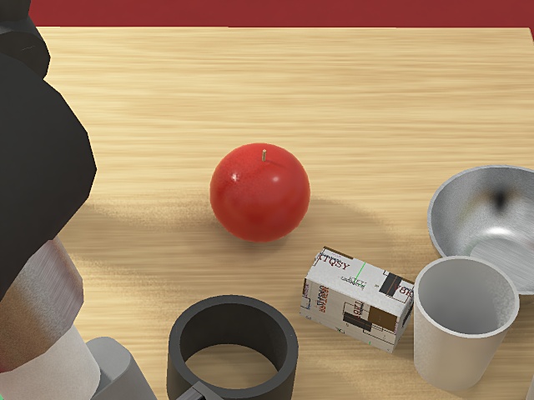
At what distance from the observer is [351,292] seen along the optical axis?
1.169 metres

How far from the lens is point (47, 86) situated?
0.668 meters

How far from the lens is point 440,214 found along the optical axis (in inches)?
49.24

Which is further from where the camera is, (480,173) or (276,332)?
(480,173)

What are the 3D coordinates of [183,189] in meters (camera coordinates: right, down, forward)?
(-0.067, -0.008, 1.288)

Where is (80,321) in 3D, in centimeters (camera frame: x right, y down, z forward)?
(-13.8, 9.0, 118.9)

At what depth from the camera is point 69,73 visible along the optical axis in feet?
4.493

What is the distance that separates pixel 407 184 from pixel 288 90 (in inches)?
5.61

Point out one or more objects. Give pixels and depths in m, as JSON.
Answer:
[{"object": "box", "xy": [357, 299], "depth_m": 1.166}]

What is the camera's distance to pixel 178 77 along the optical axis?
137.7 cm

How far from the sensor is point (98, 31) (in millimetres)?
1409

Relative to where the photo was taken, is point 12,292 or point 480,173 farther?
point 480,173

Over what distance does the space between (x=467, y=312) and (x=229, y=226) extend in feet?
0.632

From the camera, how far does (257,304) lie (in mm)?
1151

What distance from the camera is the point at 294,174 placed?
1218 millimetres

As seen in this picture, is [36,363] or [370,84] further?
[370,84]

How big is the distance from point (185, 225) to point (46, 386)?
556 mm

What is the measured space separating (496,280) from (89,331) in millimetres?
300
